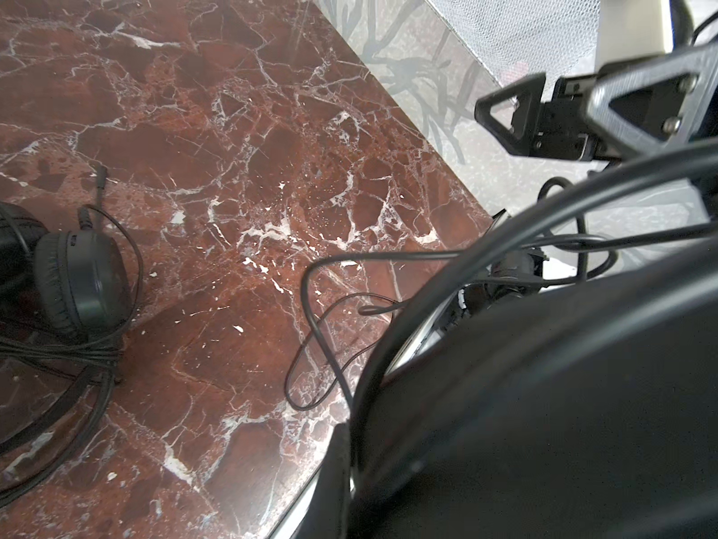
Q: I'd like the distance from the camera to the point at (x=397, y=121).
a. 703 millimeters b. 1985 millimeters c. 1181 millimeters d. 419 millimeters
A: a.
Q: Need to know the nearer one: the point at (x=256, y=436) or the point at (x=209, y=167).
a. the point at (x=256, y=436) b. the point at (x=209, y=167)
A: a.
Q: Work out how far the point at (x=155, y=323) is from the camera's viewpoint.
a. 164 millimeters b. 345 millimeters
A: b.
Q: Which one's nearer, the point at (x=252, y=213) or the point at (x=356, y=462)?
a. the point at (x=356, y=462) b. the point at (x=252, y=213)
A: a.
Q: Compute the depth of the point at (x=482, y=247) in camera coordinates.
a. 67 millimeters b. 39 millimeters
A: a.
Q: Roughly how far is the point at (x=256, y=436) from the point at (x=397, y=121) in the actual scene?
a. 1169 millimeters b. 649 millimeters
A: b.
